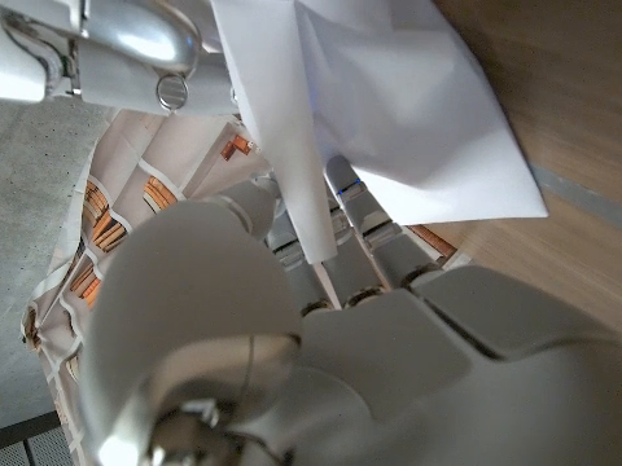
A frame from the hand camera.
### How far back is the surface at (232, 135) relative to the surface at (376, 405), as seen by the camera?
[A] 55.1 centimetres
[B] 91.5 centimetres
A

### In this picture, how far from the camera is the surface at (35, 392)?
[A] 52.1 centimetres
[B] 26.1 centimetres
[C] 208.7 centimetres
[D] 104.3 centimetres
D

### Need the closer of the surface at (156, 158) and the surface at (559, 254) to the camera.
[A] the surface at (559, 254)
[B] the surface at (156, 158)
A

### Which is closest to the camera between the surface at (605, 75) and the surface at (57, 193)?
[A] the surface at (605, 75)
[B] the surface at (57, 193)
A

